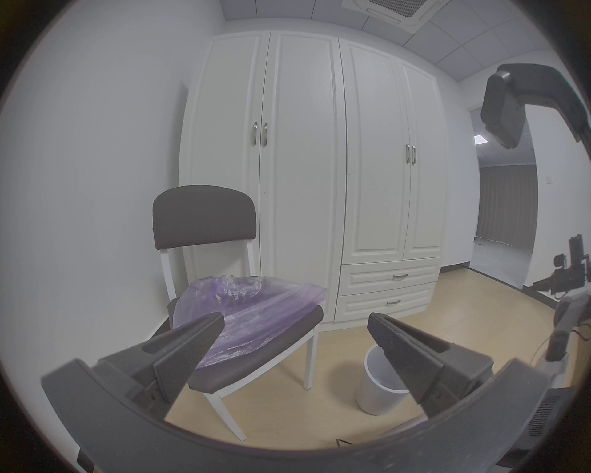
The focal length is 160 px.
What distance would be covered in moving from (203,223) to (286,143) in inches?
19.11

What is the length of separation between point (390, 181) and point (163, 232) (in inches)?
38.96

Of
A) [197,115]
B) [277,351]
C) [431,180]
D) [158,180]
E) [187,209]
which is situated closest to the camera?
[277,351]

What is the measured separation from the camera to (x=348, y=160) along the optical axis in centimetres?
68.5

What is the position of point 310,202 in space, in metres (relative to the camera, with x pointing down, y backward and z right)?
(-0.155, -0.709, 0.068)

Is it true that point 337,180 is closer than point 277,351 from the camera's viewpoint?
No

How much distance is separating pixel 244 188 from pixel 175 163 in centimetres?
52.2

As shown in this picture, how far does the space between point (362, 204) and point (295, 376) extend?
2.842 ft

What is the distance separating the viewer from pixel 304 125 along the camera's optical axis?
0.635 m

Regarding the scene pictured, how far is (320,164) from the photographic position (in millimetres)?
679

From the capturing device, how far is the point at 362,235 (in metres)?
0.766

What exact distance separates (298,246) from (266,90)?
765 millimetres

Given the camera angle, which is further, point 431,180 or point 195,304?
point 431,180

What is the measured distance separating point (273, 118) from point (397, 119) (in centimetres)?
67.3

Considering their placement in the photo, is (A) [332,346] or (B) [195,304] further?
(A) [332,346]

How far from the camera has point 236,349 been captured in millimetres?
252

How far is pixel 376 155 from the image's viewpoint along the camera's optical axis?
69.0cm

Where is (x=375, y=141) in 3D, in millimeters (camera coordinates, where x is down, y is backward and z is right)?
(-480, -675, 402)

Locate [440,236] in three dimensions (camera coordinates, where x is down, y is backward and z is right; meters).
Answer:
(-0.008, -0.824, 0.956)

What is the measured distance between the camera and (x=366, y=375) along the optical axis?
38.2 cm

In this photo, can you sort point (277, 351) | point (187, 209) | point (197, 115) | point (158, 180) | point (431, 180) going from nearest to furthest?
point (277, 351) → point (187, 209) → point (197, 115) → point (158, 180) → point (431, 180)

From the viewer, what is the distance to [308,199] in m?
0.705

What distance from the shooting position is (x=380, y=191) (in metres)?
0.730
